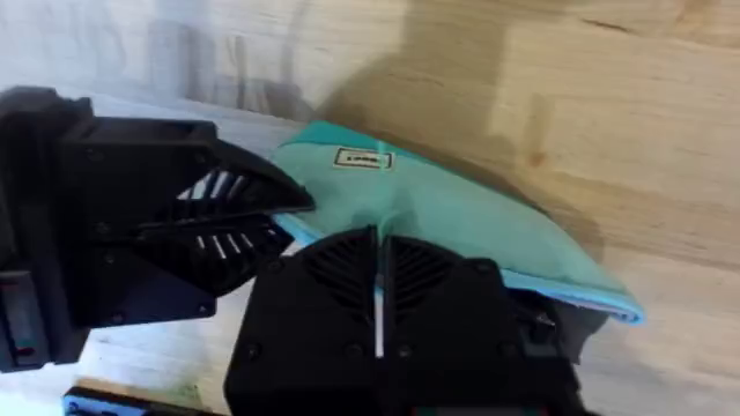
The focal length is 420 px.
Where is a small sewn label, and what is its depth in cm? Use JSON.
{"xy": [353, 157], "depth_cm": 22.5}
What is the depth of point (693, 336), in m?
0.323
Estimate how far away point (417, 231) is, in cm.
20.2
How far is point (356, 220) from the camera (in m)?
0.202
